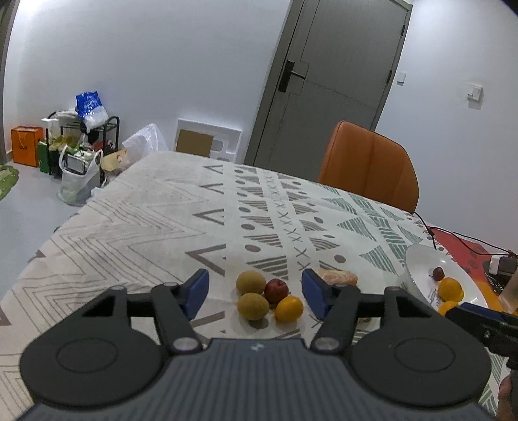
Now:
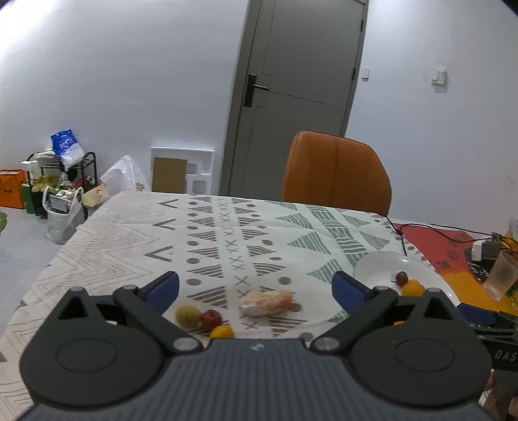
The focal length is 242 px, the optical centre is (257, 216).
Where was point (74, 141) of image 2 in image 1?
[99, 103]
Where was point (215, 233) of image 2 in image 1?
[265, 203]
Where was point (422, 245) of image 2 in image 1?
[450, 248]
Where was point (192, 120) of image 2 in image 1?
[224, 97]
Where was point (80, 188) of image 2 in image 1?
[100, 151]
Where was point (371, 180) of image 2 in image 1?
[401, 181]
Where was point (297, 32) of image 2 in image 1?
[339, 26]
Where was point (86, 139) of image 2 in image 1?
[111, 103]
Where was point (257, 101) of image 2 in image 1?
[292, 88]
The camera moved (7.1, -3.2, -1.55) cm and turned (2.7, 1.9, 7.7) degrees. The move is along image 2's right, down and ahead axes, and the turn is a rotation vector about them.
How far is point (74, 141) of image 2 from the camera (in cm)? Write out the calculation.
Same point in image 1: (99, 103)
Lens distortion: too large to triangulate
Depth ≈ 134.9 cm
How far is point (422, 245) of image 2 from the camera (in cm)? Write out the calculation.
Same point in image 1: (450, 248)
Lens distortion: too large to triangulate
Depth ≈ 51.1 cm
